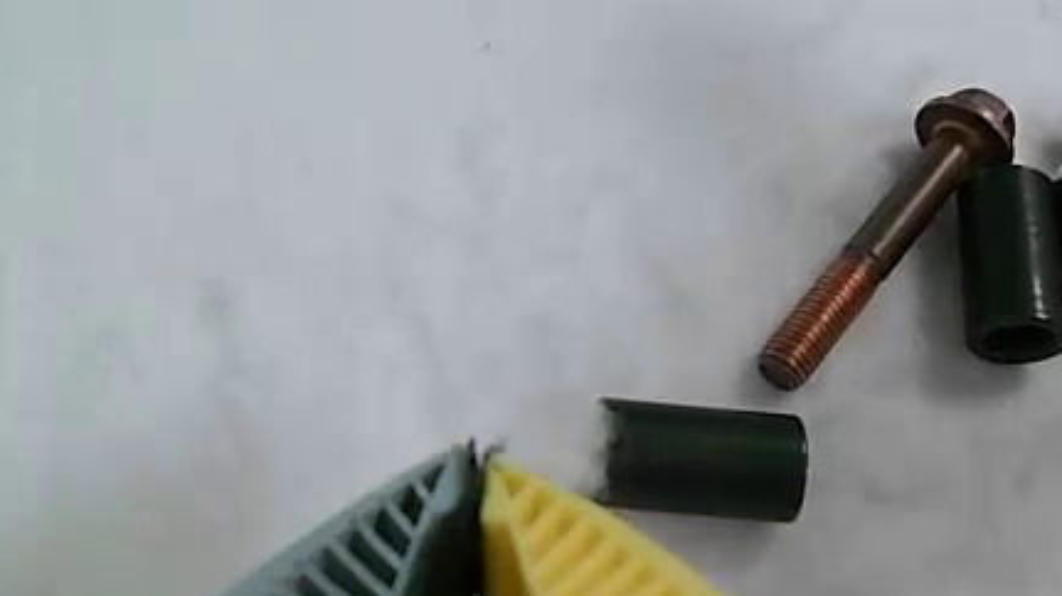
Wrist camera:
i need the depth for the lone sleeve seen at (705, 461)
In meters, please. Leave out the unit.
0.177

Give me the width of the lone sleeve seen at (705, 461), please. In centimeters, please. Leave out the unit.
1.7

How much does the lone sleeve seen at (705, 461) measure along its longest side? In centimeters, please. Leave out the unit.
3.3

